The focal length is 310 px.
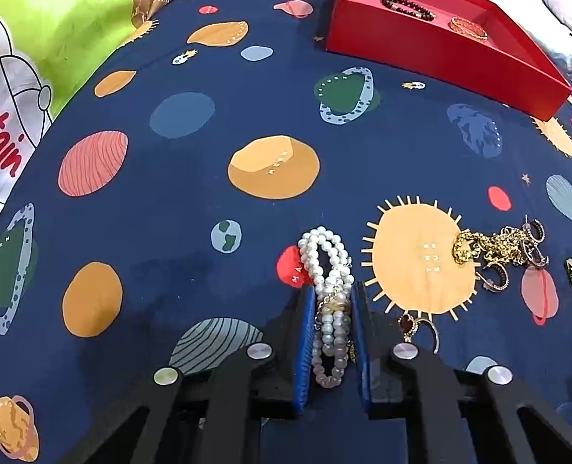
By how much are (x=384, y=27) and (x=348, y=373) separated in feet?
0.744

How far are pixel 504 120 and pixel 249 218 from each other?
22.9 centimetres

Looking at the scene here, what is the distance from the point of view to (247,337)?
0.390ft

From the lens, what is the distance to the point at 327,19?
24.8 cm

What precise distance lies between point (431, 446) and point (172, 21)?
340 mm

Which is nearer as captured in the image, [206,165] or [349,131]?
[206,165]

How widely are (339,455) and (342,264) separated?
0.083 meters

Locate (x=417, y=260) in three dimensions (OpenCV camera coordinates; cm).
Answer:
(6.4, 1.5, 14.1)

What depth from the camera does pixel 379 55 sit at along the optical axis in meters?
0.210

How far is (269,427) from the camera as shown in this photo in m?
0.102

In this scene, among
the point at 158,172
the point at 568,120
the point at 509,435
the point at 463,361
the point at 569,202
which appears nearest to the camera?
the point at 509,435

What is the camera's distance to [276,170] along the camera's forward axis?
15.7 centimetres

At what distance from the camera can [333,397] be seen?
11.0 centimetres

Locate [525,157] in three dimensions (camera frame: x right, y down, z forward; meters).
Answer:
(0.189, -0.058, 0.186)

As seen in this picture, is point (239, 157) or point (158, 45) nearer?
point (239, 157)

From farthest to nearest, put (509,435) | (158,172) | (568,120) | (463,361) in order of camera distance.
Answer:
(568,120), (158,172), (463,361), (509,435)

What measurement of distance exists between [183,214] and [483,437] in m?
0.141

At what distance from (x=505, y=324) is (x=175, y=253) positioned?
166 millimetres

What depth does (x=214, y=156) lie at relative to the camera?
0.158 m

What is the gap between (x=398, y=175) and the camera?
164 millimetres

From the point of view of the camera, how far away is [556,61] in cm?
33.8

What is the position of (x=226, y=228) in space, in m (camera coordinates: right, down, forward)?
(-0.027, -0.002, 0.140)

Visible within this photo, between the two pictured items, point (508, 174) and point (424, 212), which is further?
point (508, 174)
